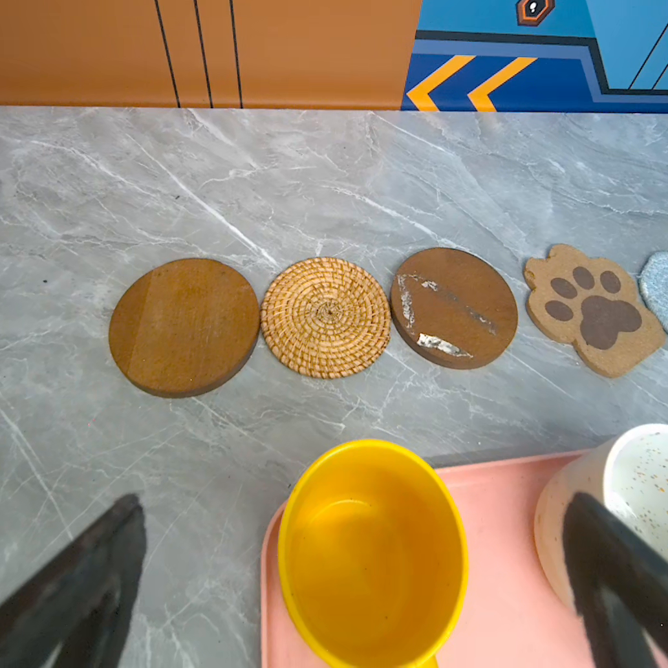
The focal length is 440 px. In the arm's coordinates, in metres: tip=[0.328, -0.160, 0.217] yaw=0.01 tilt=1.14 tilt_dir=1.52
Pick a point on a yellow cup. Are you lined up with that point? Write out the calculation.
Yellow cup: at (373, 561)
Where the gripper would land if it went straight down: (304, 598)
Gap right in the image ≈ 0.039 m
Gap up in the image ≈ 0.018 m
Image right, in the arm's axes = (cos(yaw), sin(yaw)) = (cos(0.01), sin(0.01)) = (1.000, 0.010)
Image up, in the arm's axes = (-sin(yaw), cos(yaw)) = (-0.010, 1.000)
Move = gap right * image right + gap up * image up = 0.039 * (1.000, 0.010) + 0.018 * (-0.010, 1.000) = (0.039, 0.018) m
Goal = tip + move = (0.328, -0.160) + (0.039, 0.018) = (0.367, -0.142) m
Length of the move = sqrt(0.039^2 + 0.018^2) = 0.043 m
Lined up (within 0.02 m)? 0.043 >= 0.02, so no
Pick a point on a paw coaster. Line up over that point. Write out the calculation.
Paw coaster: at (584, 305)
Where the gripper would land if it went straight down: (304, 598)
Gap right in the image ≈ 0.237 m
Gap up in the image ≈ 0.202 m
Image right, in the arm's axes = (cos(yaw), sin(yaw)) = (cos(0.01), sin(0.01)) = (1.000, 0.010)
Image up, in the arm's axes = (-sin(yaw), cos(yaw)) = (-0.010, 1.000)
Move = gap right * image right + gap up * image up = 0.237 * (1.000, 0.010) + 0.202 * (-0.010, 1.000) = (0.235, 0.204) m
Goal = tip + move = (0.328, -0.160) + (0.235, 0.204) = (0.563, 0.044) m
Length of the move = sqrt(0.235^2 + 0.204^2) = 0.311 m
Already lined up (within 0.02 m)? 0.311 >= 0.02, so no
